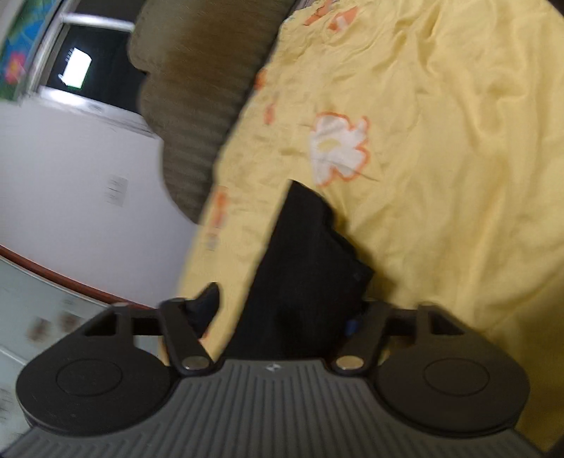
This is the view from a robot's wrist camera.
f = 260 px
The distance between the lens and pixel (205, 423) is 1.5 inches.
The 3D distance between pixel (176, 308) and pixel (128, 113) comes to 59.8 inches.
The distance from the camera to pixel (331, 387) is 1.9 inches.
